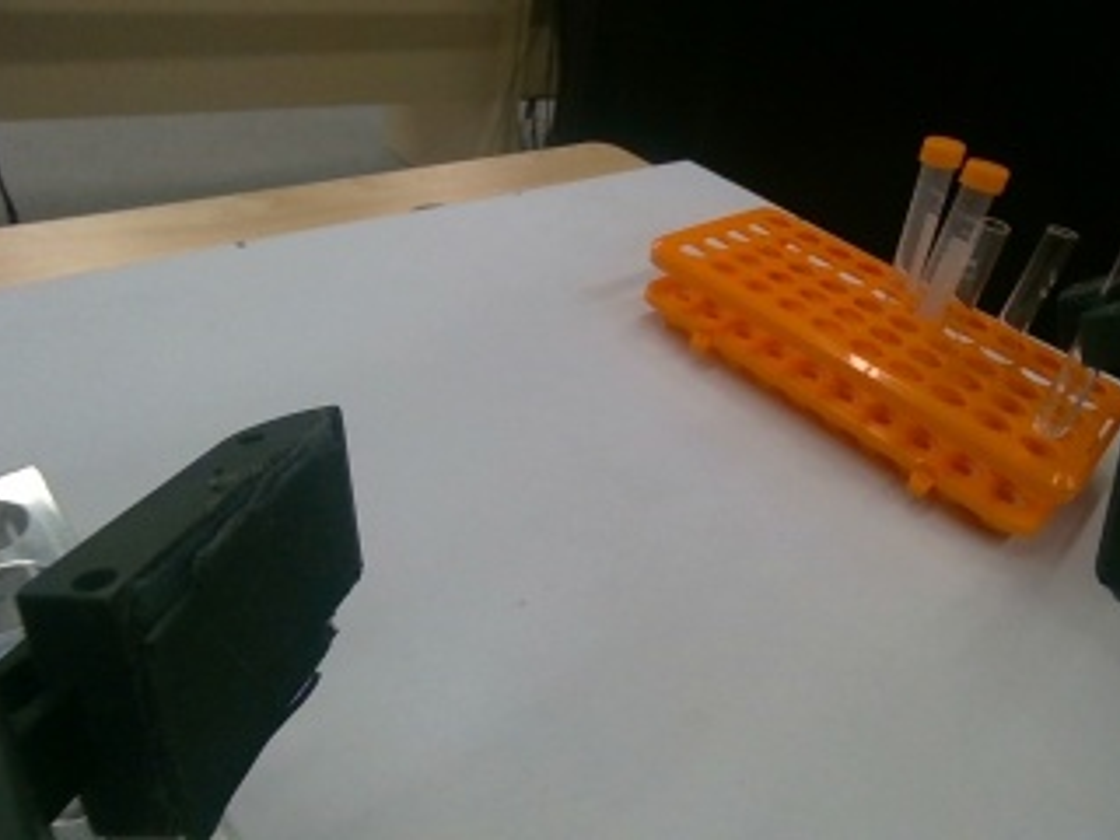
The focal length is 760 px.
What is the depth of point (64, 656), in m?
0.056
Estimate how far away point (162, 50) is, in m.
1.330
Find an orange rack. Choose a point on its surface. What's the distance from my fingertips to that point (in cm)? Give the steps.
Where the fingertips would meet: pixel (711, 470), depth ≈ 11.4 cm
Orange rack: pixel (789, 306), depth ≈ 39.8 cm
Ahead = object depth - fingertip depth = 39.8 - 11.4 = 28.4 cm
Right of the fingertips ≈ 6.5 cm
Down from the fingertips ≈ -6.7 cm
Distance = √(ahead² + right² + down²) = √(28.4² + 6.5² + (-6.7)²) = 29.9 cm
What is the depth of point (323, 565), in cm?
8.0
